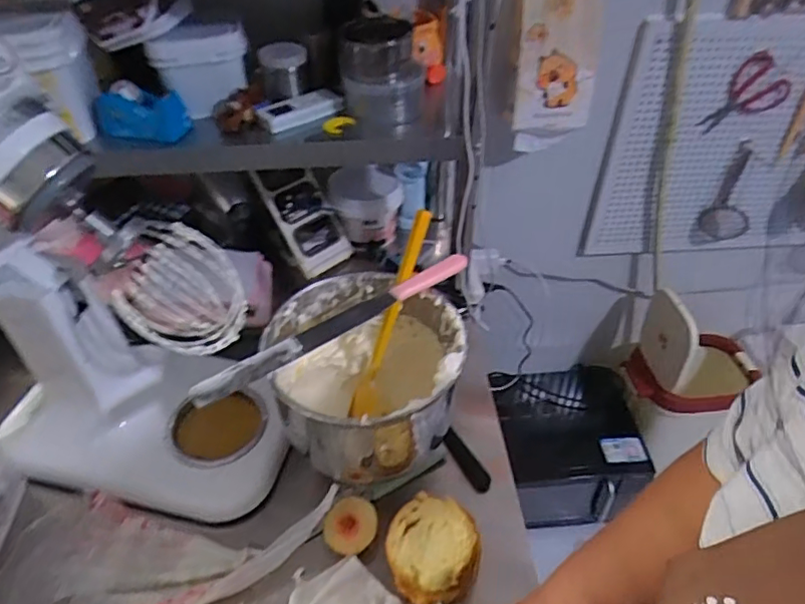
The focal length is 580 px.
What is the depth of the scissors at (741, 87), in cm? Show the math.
Opposite edges: (695, 124), (775, 66)
True size across the line of sight ≈ 17.6 cm
Size in pixels = √((775 - 695)² + (124 - 66)²) = 99 px
Depth = focal length · true size / size in pixels = 580 · 17.6 / 99 = 103.1 cm
